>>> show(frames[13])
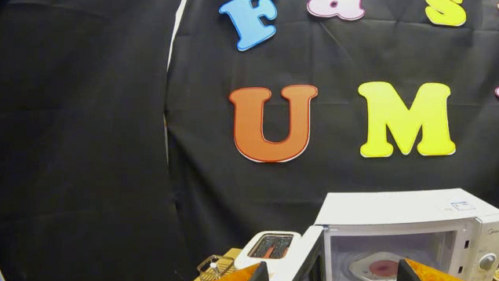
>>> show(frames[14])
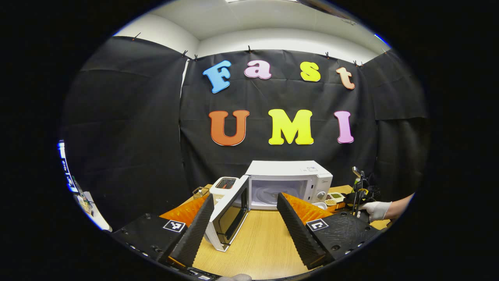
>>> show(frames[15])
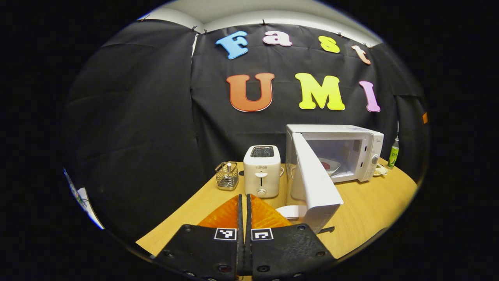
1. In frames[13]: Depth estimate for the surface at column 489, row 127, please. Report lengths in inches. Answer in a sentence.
The surface at column 489, row 127 lies at roughly 21.6 inches from the camera.
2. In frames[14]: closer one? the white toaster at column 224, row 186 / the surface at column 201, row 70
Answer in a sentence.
Comparing how far the white toaster at column 224, row 186 and the surface at column 201, row 70 are from the camera, the nearer is the white toaster at column 224, row 186.
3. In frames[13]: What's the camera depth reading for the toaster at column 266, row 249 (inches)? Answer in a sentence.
The estimated depth of the toaster at column 266, row 249 from the camera is 18.6 inches.
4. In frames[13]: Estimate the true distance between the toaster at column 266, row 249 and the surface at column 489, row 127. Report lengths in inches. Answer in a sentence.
Going straight from the toaster at column 266, row 249 to the surface at column 489, row 127 covers 32.7 inches.
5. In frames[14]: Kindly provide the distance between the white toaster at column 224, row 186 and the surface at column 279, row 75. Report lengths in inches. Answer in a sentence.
Taking depth into account, the white toaster at column 224, row 186 and the surface at column 279, row 75 are 37.8 inches apart.
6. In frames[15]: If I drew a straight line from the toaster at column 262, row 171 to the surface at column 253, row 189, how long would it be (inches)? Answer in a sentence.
The segment joining the toaster at column 262, row 171 and the surface at column 253, row 189 has a length of 3.3 inches.
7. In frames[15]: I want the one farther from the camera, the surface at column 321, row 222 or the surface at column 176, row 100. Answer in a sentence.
As for the surface at column 321, row 222 and the surface at column 176, row 100, the farther away is the surface at column 176, row 100.
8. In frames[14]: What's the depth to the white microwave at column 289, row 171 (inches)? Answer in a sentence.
The white microwave at column 289, row 171 is at a depth of 20.2 inches.
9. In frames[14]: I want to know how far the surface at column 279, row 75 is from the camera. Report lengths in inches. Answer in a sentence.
The distance from the camera to the surface at column 279, row 75 is 33.2 inches.
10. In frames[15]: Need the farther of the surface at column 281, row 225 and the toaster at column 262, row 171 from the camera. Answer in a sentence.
Comparing the toaster at column 262, row 171 and the surface at column 281, row 225, the more distant object is the toaster at column 262, row 171.
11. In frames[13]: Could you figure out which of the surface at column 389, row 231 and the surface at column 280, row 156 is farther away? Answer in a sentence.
For the surface at column 389, row 231 versus the surface at column 280, row 156, the deeper object is the surface at column 280, row 156.
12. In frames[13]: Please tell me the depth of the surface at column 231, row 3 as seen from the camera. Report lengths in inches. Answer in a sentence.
The camera sees the surface at column 231, row 3 at a depth of 35.7 inches.
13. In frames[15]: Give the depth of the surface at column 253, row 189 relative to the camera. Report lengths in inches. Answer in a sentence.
The distance between the lens and the surface at column 253, row 189 is 14.4 inches.
